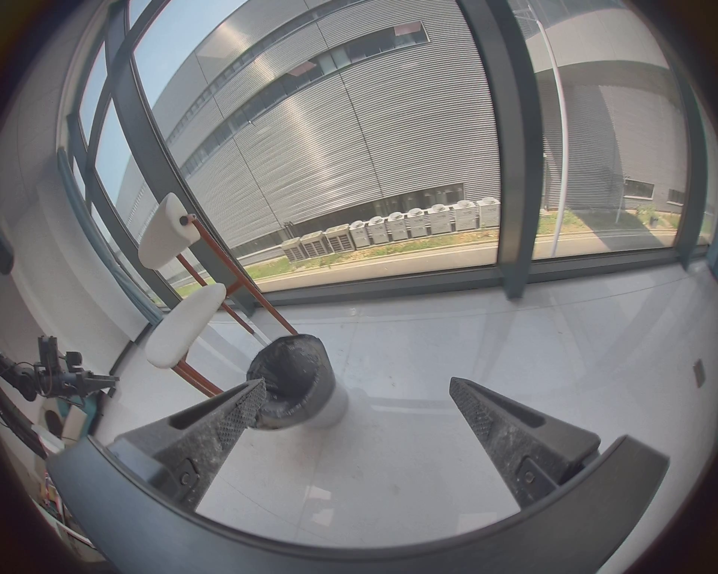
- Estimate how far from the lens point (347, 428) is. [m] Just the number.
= 0.530
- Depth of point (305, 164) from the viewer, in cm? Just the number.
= 64.5
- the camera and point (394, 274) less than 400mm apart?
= No.
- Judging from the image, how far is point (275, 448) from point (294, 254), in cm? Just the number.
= 85.1
